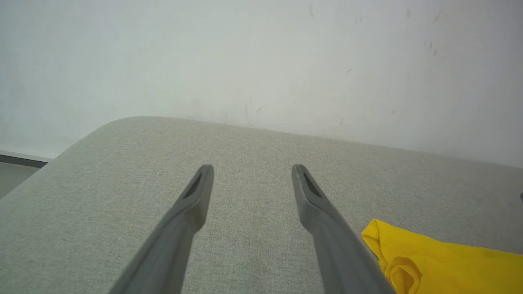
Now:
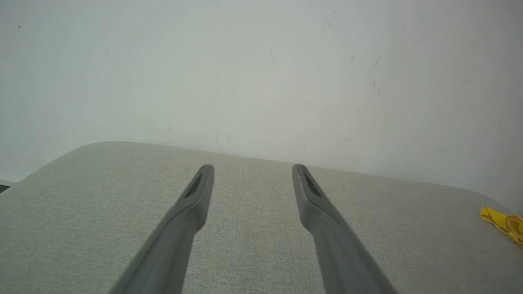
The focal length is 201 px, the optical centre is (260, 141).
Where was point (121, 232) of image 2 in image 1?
[161, 214]
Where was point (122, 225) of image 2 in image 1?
[161, 207]
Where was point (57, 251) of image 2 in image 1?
[96, 235]
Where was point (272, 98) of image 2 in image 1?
[308, 65]
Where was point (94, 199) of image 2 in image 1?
[130, 178]
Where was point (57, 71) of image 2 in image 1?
[79, 43]
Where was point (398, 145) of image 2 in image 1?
[451, 118]
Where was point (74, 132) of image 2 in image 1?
[102, 108]
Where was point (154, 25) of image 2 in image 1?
out of view
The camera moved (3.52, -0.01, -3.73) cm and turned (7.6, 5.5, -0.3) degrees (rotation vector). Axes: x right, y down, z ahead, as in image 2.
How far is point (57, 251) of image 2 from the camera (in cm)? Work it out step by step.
In image 1: (96, 235)
Lens distortion: too large to triangulate
Estimated depth ~ 19.7 cm
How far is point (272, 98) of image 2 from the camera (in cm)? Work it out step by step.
In image 1: (308, 65)
Lens distortion: small
With the camera's turn undone = (308, 65) rotated by (-7.6, -5.5, 0.3) degrees = (287, 95)
Parallax in x = 287 - 272 = 15 px
Pixels from centre = 287 - 260 = 27 px
Depth = (focal length * move right - pixels from centre * move ahead) / parallax = (201 * 3.52 - 27 * (-3.73)) / 15 = (707.52 - (-100.71)) / 15 = 808.23 / 15 = 53.9 cm
